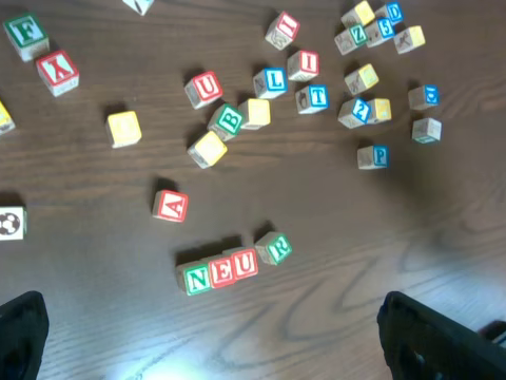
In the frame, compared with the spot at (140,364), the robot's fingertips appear higher.
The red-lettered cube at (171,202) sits 11.2 in from the gripper's fingertips.
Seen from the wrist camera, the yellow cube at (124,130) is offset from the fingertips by 3.5 in left.
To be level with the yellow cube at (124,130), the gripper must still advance 11.1 in.
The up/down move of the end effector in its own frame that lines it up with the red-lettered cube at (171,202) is 4.1 in down.
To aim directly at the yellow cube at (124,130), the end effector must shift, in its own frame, down.
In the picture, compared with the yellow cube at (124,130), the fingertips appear lower.
